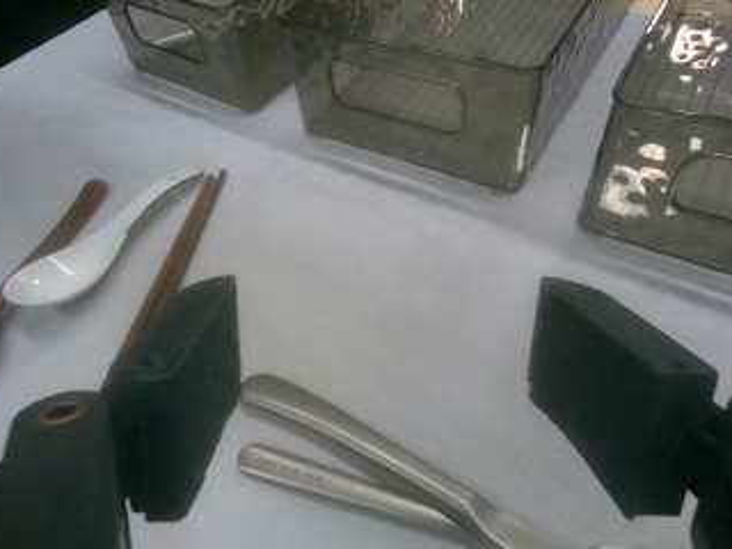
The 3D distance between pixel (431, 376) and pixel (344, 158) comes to 15.9 centimeters.
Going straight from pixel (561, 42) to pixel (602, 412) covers 21.5 centimeters.
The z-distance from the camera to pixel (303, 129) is 34.2 centimeters.
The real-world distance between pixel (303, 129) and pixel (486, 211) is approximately 14.2 centimeters.
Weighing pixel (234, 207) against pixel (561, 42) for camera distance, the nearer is pixel (561, 42).
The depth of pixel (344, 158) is 31.8 centimeters.
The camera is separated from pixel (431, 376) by 22.2 centimeters.
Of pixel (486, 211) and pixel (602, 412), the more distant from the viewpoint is pixel (486, 211).
